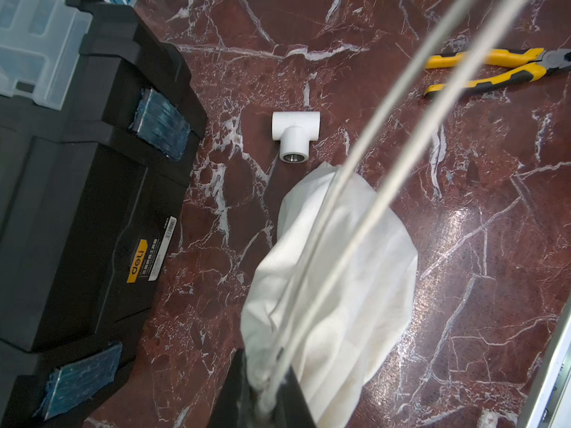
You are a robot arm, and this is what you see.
3.3 cm wide hole, the small white pipe fitting seen at (294, 125) pass or not
Yes or no?
Answer:
no
Which is at less depth: the toolbox seen at (51, 163) or the small white pipe fitting seen at (294, 125)? Reply in plain English.
Answer:
Closer: the toolbox
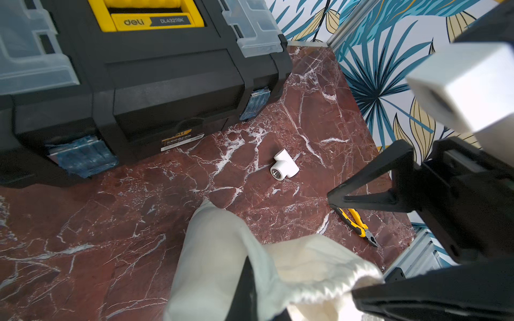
4 cm wide hole, the white pipe fitting seen at (284, 168) pass or not
Yes or no?
Answer:
no
Which is at less depth: the toolbox seen at (125, 78) or the yellow handle seen at (356, 215)? Reply in plain English.
Answer:
Closer: the toolbox
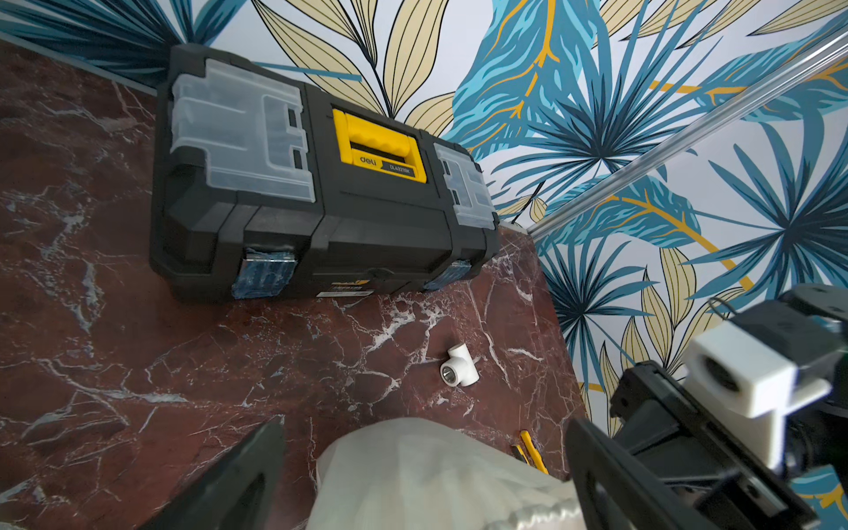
Which is at less depth: the toolbox seen at (310, 199) or the yellow handle seen at (525, 435)? Reply in plain English.
Answer:
Closer: the toolbox
